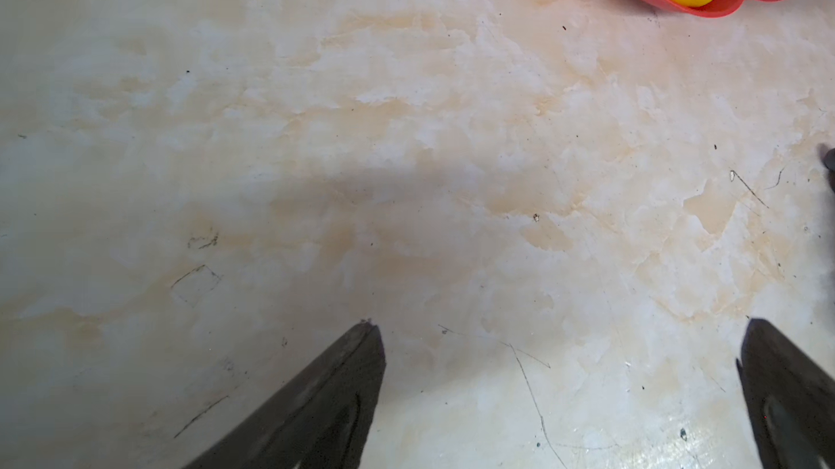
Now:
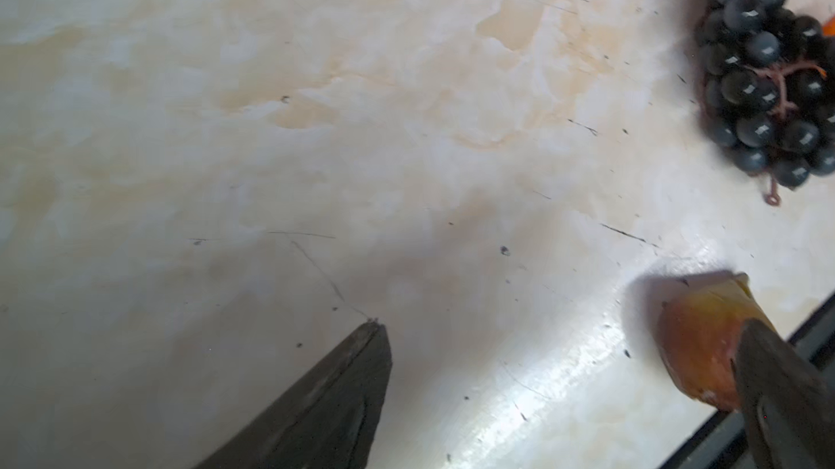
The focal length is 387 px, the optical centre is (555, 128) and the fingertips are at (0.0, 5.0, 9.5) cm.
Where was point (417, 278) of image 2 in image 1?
[609, 435]
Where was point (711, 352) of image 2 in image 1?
out of view
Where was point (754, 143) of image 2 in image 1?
out of view
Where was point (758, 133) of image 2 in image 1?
out of view
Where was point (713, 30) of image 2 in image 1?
out of view
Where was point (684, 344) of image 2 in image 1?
out of view
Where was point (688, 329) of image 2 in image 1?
out of view
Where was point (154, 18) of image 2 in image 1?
[457, 113]
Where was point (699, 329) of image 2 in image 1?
out of view
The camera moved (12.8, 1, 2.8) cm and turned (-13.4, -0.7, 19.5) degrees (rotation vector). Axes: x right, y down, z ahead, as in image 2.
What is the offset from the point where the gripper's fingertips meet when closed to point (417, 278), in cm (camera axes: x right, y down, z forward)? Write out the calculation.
Match in image 1: (609, 435)
Lens distortion: small
Corrected for the turn = (609, 435) rotated by (13.4, 0.7, -19.5) degrees = (679, 281)
Parallax in x = 679 - 417 = 262 px
Pixels from centre = 679 - 555 = 124 px
Depth = (focal length * move right - pixels from centre * move ahead) / parallax = (387 * 12.8 - 124 * 2.8) / 262 = (4953.6 - 347.2) / 262 = 4606.4 / 262 = 17.6 cm
Right of the camera ~ -6.3 cm
Down from the camera ~ 6.4 cm
Offset = (right, down, depth) - fingertips = (-6.3, 6.4, 17.6) - (0.0, 5.0, 9.5) = (-6.3, 1.4, 8.1) cm
Between the fingers? no
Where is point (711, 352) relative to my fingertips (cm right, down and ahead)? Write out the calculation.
Match in image 1: out of view, so can't triangulate
Depth ~ 15.7 cm
Right of the camera ~ 6.3 cm
Down from the camera ~ 8.5 cm
Offset = (right, down, depth) - fingertips = (6.3, 8.5, 15.7) - (0.0, 5.0, 9.5) = (6.3, 3.5, 6.2) cm
Between the fingers? no
